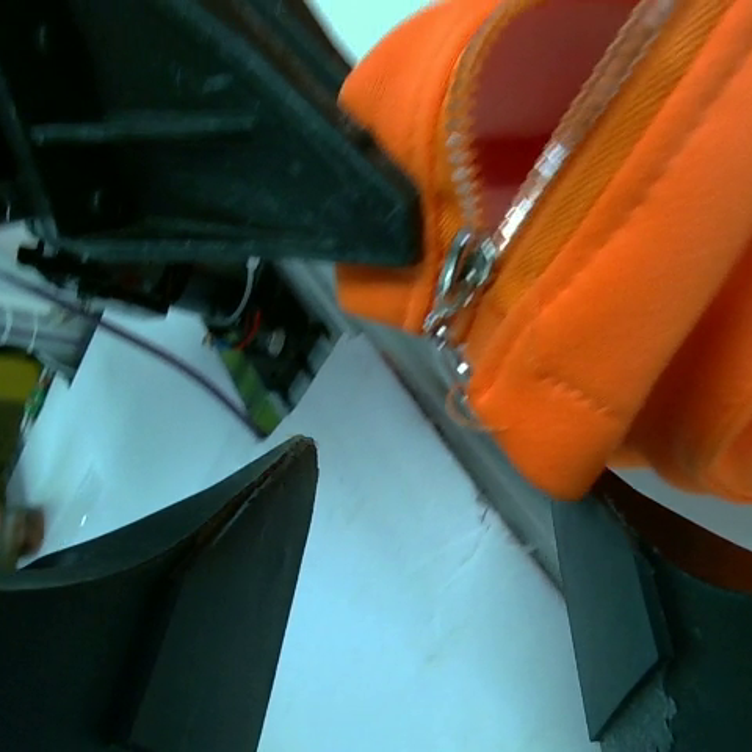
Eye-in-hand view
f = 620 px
Prompt: Turn this picture upside down. Is the hem at pixel (614, 376) then on the right or left of the slider at pixel (461, 267)?
(A) right (B) left
Response: (B) left

Prompt: Which direction, as seen by the camera, would carry the hem at pixel (614, 376) away from the slider at pixel (461, 267) rather than toward it: left or right?
(A) left (B) right
Response: (B) right

